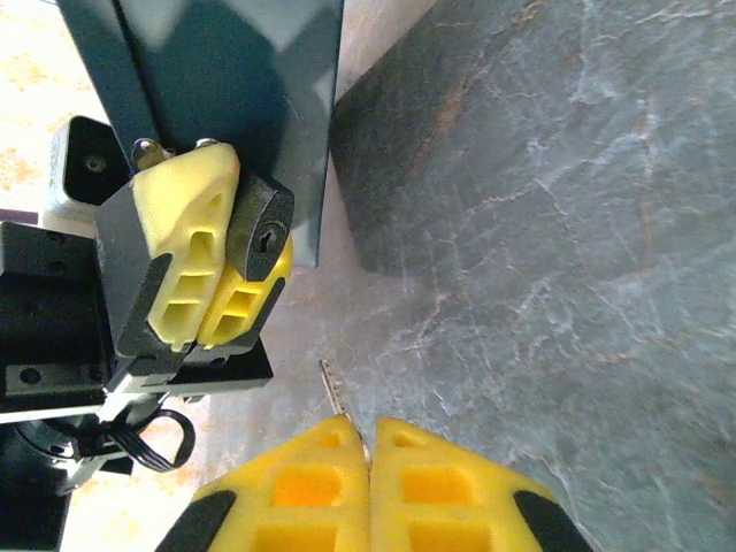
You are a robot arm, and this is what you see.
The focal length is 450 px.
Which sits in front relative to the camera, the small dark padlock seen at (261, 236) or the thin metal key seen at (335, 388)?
The small dark padlock
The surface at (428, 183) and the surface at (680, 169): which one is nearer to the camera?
The surface at (680, 169)
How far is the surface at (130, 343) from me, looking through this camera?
0.141 m
